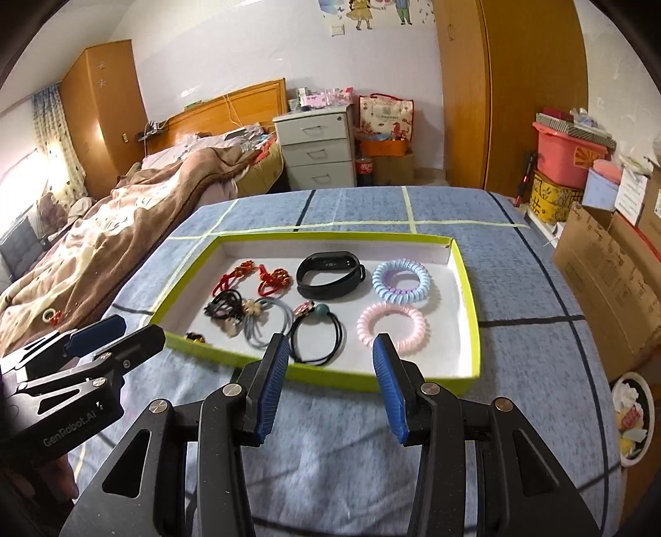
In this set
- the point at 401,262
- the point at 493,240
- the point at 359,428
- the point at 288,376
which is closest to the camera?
the point at 359,428

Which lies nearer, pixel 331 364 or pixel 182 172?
pixel 331 364

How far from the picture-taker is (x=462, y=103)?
91.1 cm

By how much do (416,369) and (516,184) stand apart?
114.6 cm

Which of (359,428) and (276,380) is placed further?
(359,428)

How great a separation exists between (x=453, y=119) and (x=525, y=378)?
1.479m

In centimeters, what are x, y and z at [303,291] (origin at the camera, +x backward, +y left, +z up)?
(-23.4, 2.3, -1.2)

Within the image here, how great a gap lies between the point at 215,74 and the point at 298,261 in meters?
2.045

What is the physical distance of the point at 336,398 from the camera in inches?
6.48

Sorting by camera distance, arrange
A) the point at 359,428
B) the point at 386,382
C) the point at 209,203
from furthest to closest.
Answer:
1. the point at 209,203
2. the point at 359,428
3. the point at 386,382

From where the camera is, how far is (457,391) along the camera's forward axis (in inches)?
5.59

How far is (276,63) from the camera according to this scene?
1278 millimetres

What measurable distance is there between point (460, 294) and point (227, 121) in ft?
6.409

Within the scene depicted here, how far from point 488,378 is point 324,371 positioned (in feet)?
0.405

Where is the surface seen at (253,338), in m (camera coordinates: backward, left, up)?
(-0.212, 0.066, -0.053)

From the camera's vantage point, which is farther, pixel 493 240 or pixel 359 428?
pixel 493 240

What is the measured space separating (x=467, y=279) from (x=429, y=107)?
5.577 ft

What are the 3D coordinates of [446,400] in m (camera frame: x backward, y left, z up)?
(-0.069, -0.038, -0.040)

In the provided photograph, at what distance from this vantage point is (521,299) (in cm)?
19.7

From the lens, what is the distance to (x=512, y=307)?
193 millimetres

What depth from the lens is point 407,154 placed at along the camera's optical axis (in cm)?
143.8

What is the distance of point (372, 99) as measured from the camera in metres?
1.264

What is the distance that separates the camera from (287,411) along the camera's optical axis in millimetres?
161
